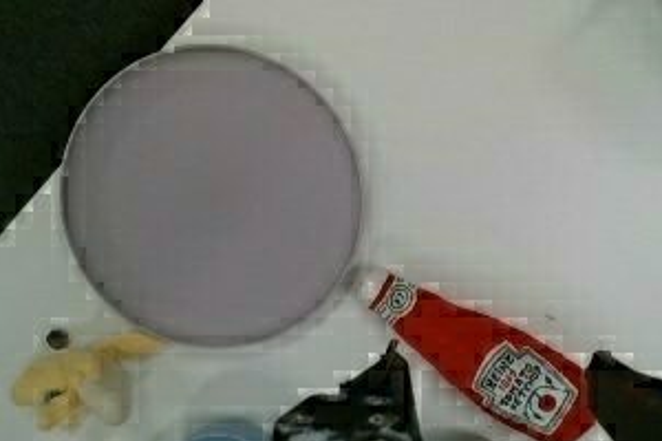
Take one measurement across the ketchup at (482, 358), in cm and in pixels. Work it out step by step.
Real span ≈ 20.9 cm
Opposite edges: (360, 285), (593, 425)
Span in the image = √((593 - 360)² + (425 - 285)²) = 272 px
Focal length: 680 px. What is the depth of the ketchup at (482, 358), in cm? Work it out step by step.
Depth = focal length × real span / span in the image = 680 × 20.9 / 272 = 52.2 cm
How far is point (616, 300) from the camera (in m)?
0.573
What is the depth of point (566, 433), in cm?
51.8
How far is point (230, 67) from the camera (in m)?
0.547
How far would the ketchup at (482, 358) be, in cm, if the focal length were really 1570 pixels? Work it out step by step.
Depth = focal length × real span / span in the image = 1570 × 20.9 / 272 = 120.6 cm
